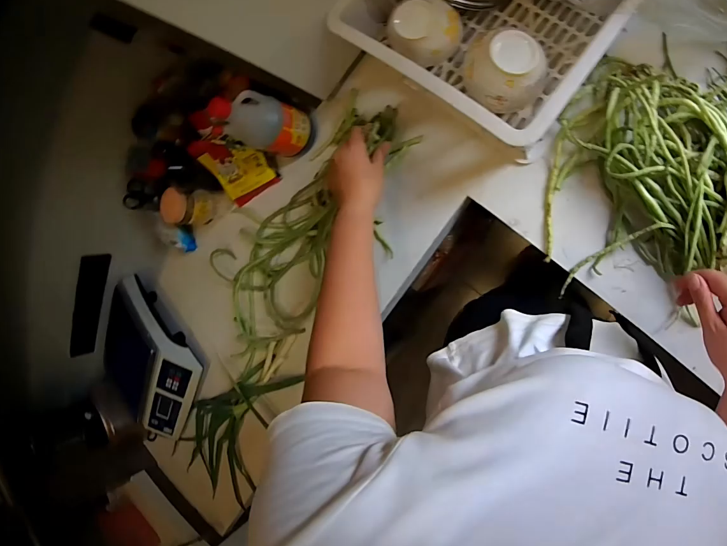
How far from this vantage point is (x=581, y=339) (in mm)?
377

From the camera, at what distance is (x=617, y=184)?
0.441 m

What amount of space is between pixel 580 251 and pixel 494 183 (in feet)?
0.533

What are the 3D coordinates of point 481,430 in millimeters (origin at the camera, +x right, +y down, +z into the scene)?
(71, 104, 230)

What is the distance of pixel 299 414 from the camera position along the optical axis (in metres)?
0.307

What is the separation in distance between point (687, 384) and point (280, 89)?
2.576ft

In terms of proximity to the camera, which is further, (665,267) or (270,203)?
(270,203)

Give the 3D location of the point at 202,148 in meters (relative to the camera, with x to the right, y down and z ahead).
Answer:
(-0.311, -0.215, 0.659)

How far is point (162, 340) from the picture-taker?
82.2cm

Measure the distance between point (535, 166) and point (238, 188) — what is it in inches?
21.55

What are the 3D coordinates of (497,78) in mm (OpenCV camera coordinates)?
(154, -234, 408)

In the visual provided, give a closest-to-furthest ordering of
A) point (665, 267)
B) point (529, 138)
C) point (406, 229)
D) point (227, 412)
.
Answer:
point (529, 138) < point (665, 267) < point (406, 229) < point (227, 412)

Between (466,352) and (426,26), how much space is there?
43.8cm

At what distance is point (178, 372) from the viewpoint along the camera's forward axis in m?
0.828

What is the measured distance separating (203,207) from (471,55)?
23.25 inches

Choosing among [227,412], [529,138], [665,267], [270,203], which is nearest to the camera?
[529,138]

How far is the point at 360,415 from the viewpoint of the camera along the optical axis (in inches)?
12.32

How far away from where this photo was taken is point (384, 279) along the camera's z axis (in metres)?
0.626

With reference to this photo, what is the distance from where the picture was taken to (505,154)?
53.1cm

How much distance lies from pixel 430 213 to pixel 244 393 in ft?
1.827

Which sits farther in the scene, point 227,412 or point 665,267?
point 227,412

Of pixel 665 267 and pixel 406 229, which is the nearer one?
pixel 665 267

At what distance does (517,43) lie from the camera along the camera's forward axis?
14.66 inches
